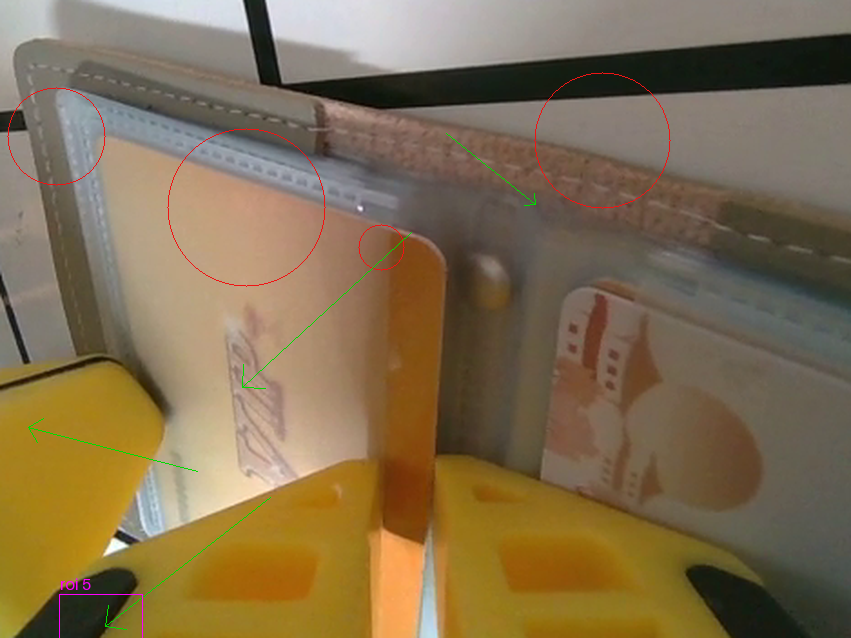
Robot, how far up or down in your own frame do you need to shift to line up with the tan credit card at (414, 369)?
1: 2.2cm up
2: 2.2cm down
1: 2.2cm up

